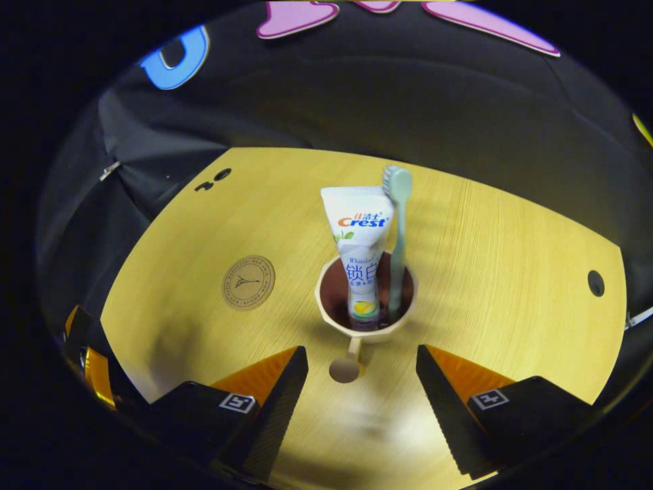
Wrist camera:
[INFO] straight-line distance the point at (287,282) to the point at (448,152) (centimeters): 33.4
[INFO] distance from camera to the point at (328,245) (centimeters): 30.8
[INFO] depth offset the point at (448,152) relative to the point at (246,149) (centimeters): -30.1
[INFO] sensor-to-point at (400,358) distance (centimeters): 19.7
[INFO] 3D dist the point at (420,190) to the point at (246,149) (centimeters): 53.2
